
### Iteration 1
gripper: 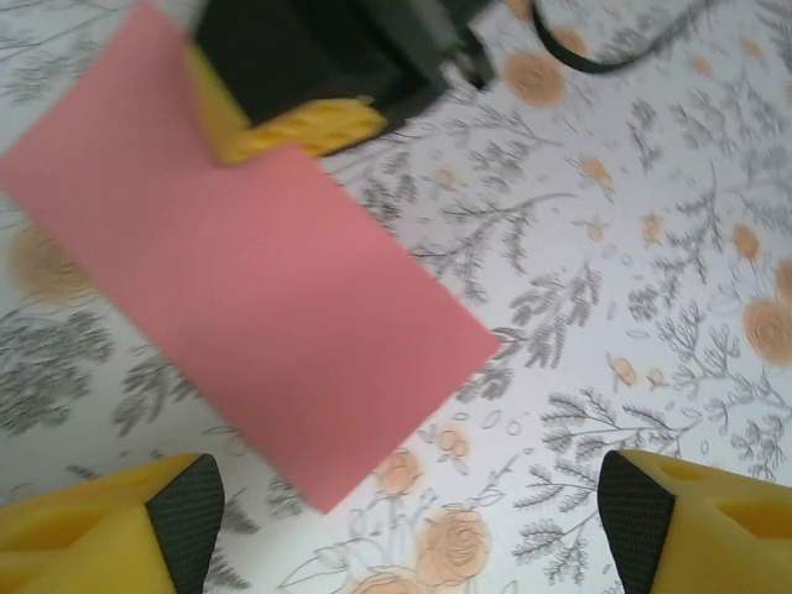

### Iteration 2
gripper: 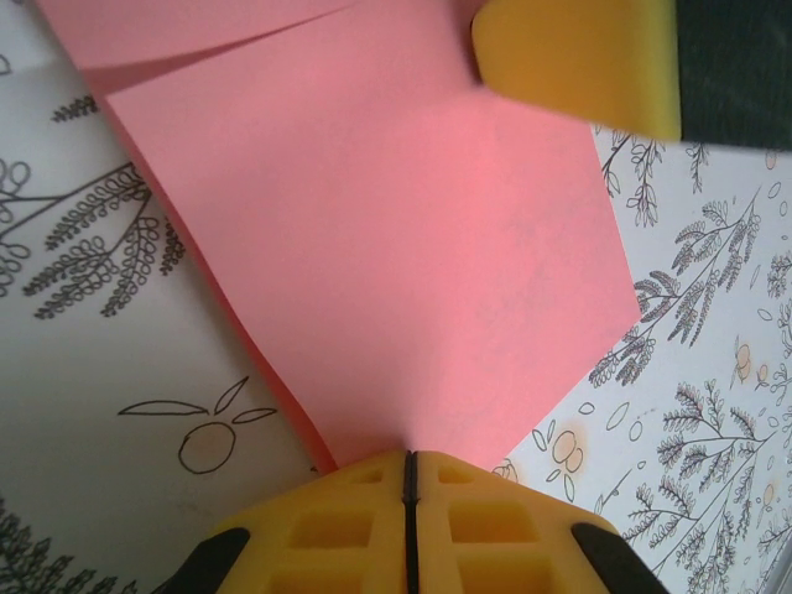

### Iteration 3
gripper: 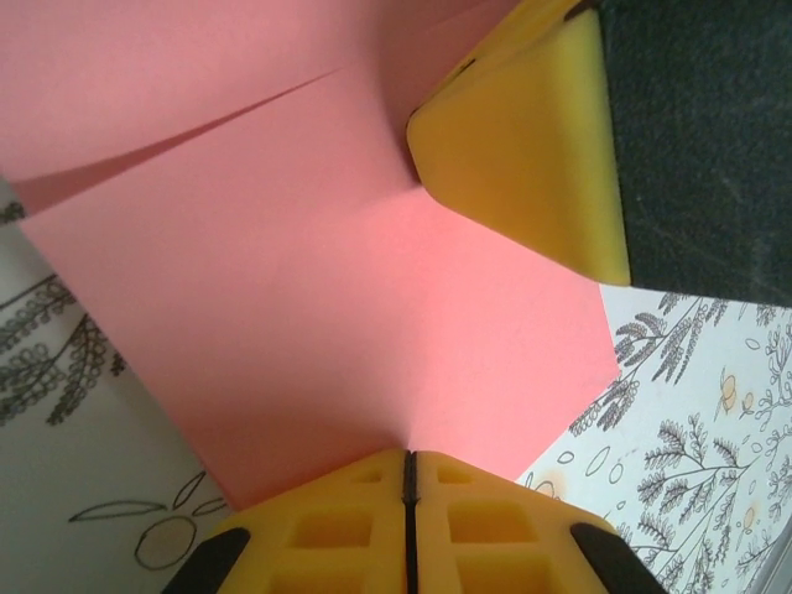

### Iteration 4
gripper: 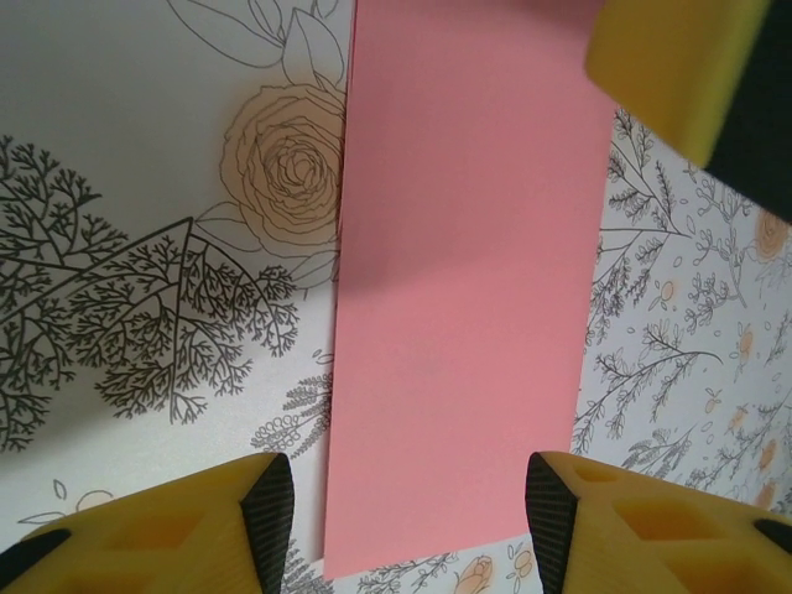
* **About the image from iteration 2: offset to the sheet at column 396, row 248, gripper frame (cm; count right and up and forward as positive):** [0, 4, 1]
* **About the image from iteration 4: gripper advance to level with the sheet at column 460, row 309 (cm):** 7
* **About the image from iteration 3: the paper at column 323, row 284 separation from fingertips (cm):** 4
